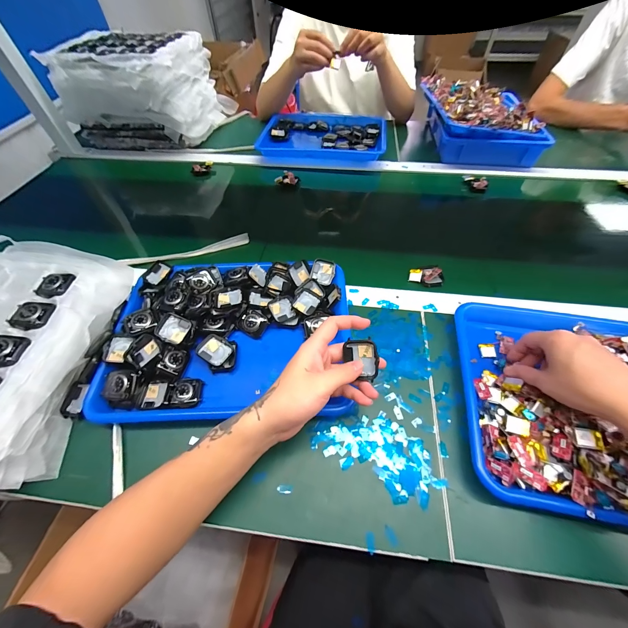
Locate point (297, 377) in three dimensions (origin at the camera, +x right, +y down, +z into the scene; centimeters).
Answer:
(-1.5, 6.0, 26.2)

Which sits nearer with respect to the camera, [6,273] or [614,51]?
[6,273]

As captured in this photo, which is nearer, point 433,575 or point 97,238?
point 433,575

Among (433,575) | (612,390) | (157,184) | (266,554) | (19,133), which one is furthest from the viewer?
(19,133)

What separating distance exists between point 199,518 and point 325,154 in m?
0.742

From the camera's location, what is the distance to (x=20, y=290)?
37.0 cm

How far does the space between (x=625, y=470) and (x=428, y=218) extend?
3.533ft

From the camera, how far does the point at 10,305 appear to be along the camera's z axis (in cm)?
35.6

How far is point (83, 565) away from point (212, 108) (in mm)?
978

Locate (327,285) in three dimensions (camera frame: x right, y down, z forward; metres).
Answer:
(0.022, -0.047, 0.442)

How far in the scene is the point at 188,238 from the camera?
3.733 feet

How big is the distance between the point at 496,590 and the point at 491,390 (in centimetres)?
89.3

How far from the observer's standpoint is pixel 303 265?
45.0cm

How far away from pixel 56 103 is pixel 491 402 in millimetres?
1121

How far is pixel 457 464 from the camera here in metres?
0.316

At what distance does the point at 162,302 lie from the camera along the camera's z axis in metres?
0.394

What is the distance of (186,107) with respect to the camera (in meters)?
0.685

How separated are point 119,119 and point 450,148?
0.824 m

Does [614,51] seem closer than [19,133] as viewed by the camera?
Yes

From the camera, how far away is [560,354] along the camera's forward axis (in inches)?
11.56

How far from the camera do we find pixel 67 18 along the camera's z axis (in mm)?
1007

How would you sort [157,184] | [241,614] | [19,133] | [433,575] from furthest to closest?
[19,133]
[157,184]
[241,614]
[433,575]

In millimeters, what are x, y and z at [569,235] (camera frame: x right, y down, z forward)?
(962, -295, 1036)
